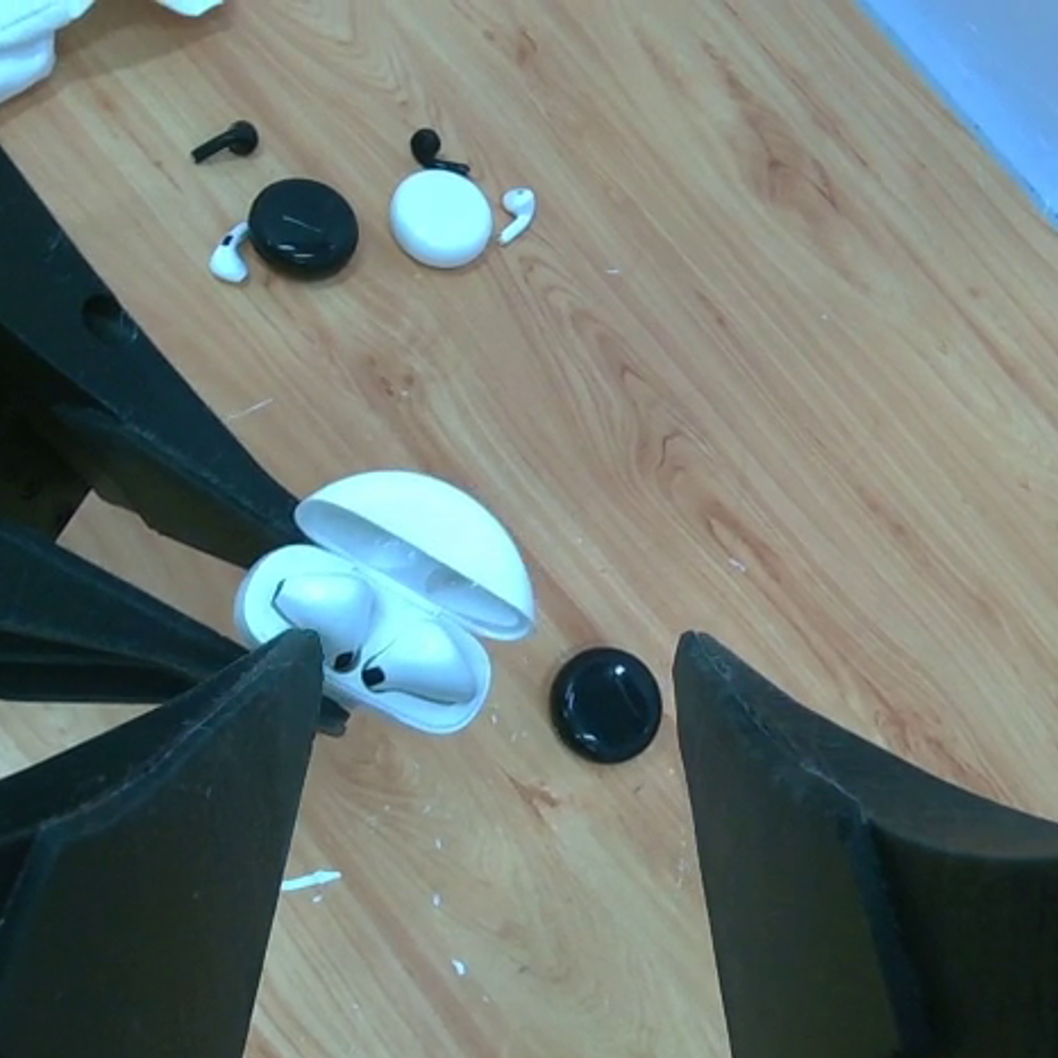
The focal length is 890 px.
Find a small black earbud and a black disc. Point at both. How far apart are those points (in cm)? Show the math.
Small black earbud: at (427, 141), depth ≈ 43.8 cm
Black disc: at (602, 691), depth ≈ 37.1 cm
Difference across the image ≈ 27.4 cm
Depth difference = 43.8 − 37.1 = 6.7 cm
Straight-line distance = √(difference across the image² + depth difference²) = √(27.4² + 6.7²) = 28.2 cm
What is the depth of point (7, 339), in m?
0.138
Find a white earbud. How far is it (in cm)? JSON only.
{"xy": [518, 203], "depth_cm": 44.6}
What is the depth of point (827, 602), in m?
0.436
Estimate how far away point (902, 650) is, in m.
0.440
